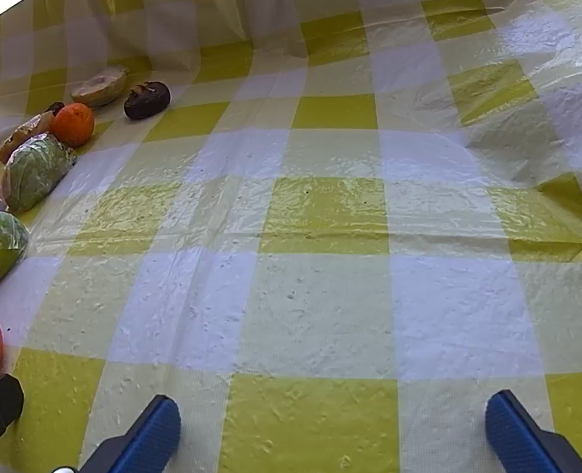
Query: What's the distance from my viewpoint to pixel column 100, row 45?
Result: Roughly 338 millimetres.
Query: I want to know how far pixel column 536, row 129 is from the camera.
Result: Roughly 181 millimetres.
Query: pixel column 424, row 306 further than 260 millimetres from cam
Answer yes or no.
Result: No.
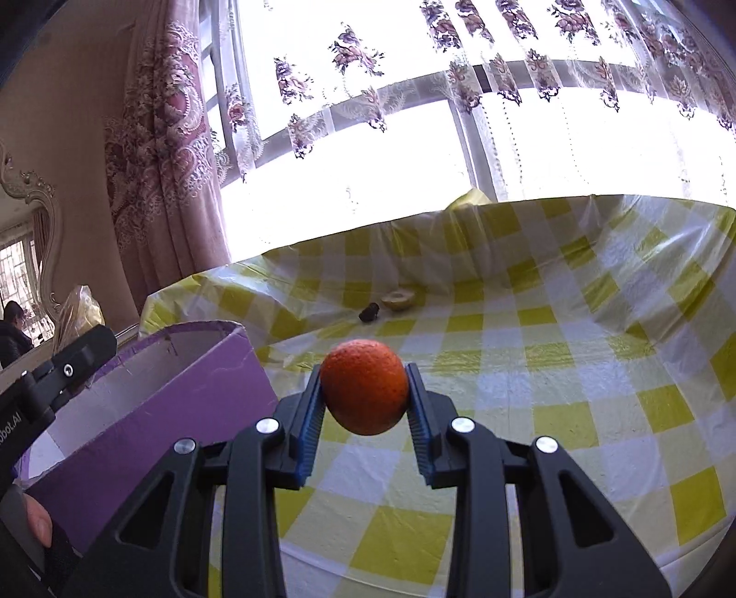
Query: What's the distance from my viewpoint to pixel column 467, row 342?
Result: Roughly 368 millimetres.
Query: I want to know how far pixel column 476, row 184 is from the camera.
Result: Roughly 569 millimetres.
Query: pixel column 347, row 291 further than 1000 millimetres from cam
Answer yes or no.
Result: No.
